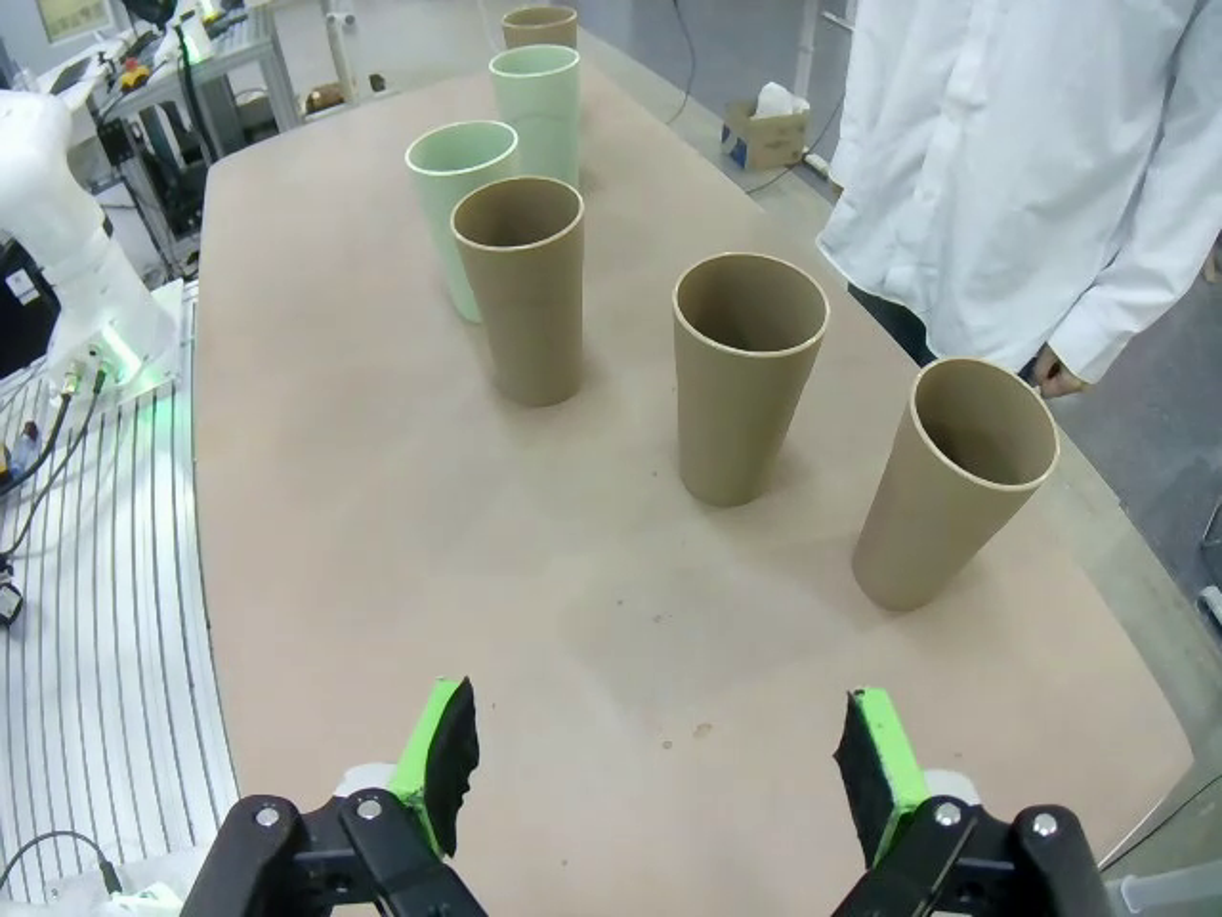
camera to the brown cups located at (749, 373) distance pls around 0.350 meters
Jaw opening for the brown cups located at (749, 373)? around 0.075 meters
